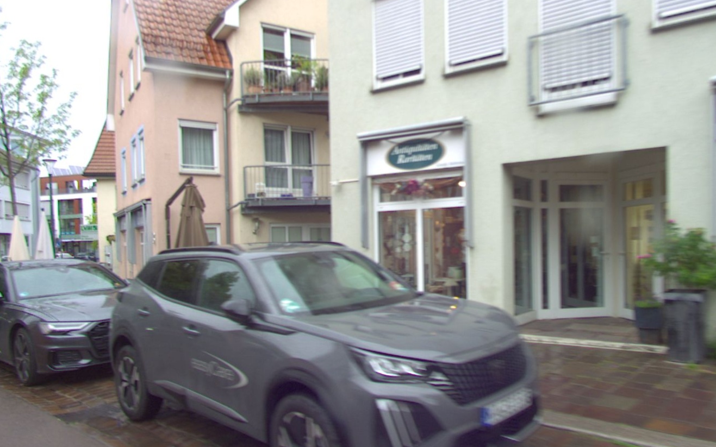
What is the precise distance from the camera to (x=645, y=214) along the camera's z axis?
31.2 feet

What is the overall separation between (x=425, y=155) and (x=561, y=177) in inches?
92.4

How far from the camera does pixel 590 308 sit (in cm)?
861

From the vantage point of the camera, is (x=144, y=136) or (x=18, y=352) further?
(x=144, y=136)

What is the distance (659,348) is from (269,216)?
1142 centimetres

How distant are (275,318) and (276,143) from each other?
11208 millimetres

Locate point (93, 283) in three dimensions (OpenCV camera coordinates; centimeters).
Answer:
(-428, 96, 905)

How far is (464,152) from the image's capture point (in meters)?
7.76

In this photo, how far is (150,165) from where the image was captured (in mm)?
15205

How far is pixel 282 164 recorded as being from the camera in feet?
52.7

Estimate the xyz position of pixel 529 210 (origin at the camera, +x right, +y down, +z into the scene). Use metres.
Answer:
(2.83, -0.21, 8.81)

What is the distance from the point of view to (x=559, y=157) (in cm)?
704

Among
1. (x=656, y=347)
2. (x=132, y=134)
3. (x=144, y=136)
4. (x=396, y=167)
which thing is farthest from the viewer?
(x=132, y=134)

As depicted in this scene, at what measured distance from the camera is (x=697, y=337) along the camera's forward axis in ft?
18.0

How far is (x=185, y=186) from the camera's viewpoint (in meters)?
13.5

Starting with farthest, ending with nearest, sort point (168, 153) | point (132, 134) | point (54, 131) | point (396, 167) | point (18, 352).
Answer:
point (132, 134) > point (168, 153) > point (54, 131) > point (396, 167) > point (18, 352)

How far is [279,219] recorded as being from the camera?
15792 mm

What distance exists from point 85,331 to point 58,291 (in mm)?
2721

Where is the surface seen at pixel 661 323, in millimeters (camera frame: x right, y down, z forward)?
(3677, 1176, 6308)

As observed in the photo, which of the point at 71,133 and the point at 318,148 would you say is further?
the point at 318,148

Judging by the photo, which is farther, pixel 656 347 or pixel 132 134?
pixel 132 134

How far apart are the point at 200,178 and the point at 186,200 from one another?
2.27ft

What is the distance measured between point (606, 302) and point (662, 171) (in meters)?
2.52
